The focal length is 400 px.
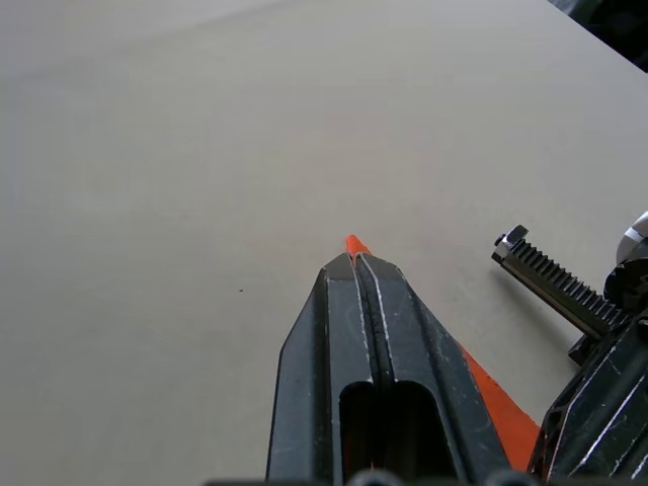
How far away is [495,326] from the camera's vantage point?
5.65 inches

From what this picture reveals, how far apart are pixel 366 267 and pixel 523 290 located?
105mm

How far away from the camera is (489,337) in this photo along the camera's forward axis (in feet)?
0.459

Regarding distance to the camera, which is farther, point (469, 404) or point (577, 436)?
point (577, 436)

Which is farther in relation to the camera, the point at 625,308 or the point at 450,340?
the point at 625,308

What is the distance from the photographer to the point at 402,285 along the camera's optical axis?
0.074 meters

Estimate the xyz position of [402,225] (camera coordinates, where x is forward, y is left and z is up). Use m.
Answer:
(0.152, -0.030, 0.006)

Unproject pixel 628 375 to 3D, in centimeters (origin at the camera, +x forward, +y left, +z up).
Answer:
(11.0, -8.5, -3.8)

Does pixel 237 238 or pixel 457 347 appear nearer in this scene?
pixel 457 347

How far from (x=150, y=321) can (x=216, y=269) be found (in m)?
0.023

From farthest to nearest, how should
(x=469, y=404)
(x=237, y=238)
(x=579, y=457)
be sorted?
(x=237, y=238)
(x=579, y=457)
(x=469, y=404)

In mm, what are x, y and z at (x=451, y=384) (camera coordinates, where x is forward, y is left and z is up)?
(60, -19, -22)

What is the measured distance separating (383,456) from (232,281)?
6.8 cm

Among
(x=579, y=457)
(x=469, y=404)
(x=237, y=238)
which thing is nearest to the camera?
(x=469, y=404)

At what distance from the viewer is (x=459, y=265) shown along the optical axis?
0.499 ft

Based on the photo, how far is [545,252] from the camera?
167mm

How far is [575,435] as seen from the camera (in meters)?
0.101

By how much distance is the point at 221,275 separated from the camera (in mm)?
118

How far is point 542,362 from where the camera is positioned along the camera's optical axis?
0.141 metres

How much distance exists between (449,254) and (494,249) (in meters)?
0.024

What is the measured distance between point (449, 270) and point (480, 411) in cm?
9.5

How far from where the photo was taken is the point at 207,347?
0.102m

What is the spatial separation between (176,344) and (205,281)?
0.020m
